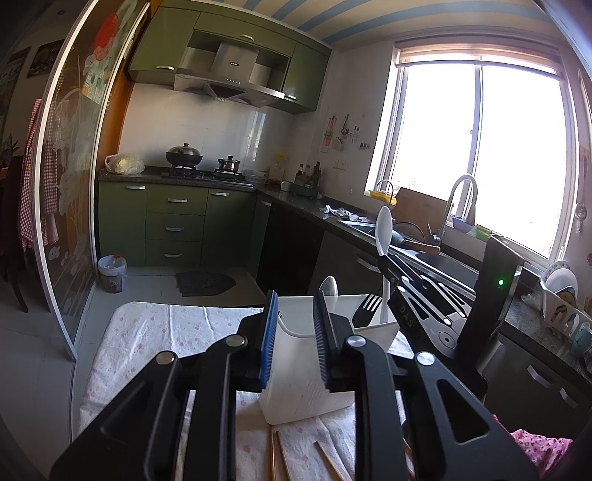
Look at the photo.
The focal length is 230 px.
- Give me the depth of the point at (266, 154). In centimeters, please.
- 230.4 centimeters
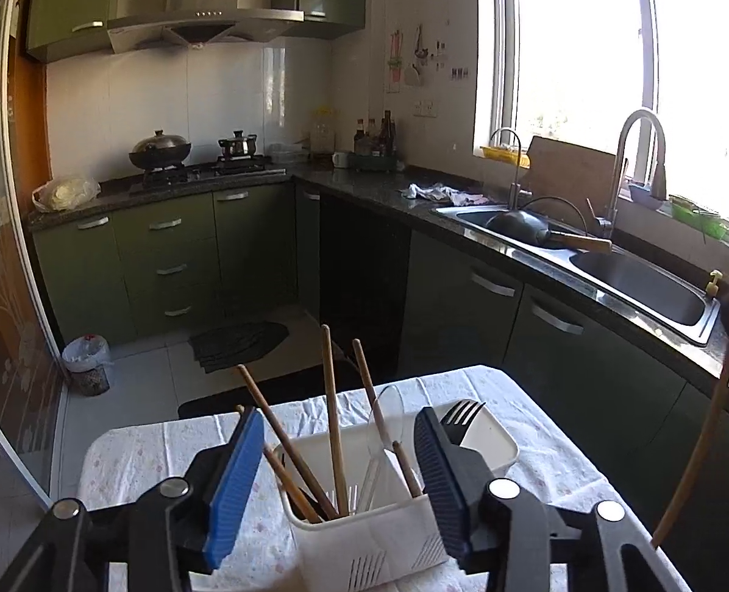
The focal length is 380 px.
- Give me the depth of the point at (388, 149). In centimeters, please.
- 181.7 centimeters
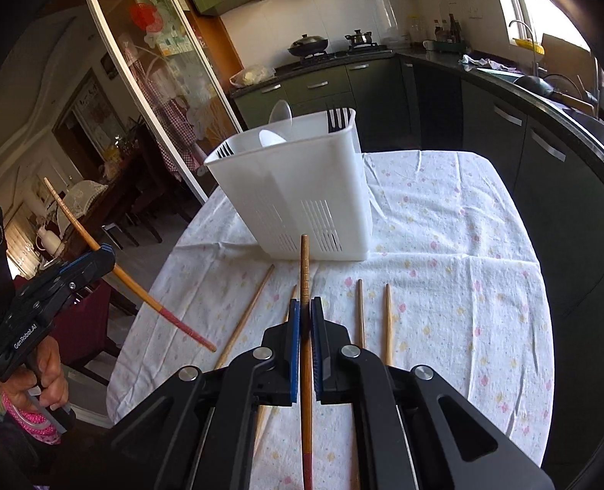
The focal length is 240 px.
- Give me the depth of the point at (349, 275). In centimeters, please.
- 26.2 centimeters
